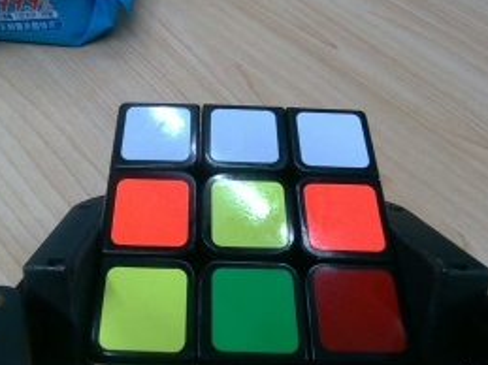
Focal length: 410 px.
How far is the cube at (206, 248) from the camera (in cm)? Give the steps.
True size: about 5.0 cm
Opposite edges: (103, 246), (393, 252)
Apparent size = sqrt((393 - 103)^2 + (252 - 246)^2) = 290 px
Depth = focal length * true size / apparent size = 410 * 5.0 / 290 = 7.1 cm
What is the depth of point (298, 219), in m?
0.071
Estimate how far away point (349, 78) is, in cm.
22.2
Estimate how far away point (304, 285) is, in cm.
6.6
